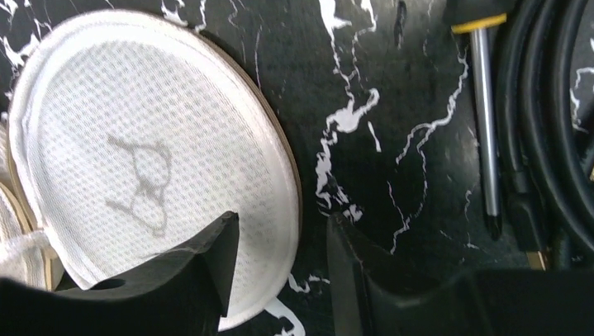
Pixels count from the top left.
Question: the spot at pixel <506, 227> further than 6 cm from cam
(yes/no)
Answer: yes

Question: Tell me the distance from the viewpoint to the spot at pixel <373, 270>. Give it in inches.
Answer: ~3.2 in

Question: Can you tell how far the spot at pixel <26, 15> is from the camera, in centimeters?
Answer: ~17.3 cm

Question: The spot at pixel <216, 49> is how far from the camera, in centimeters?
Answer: ~14.2 cm

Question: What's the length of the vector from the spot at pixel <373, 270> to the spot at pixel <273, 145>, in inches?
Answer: ~2.9 in

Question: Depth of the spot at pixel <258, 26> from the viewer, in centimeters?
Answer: ~13.6 cm

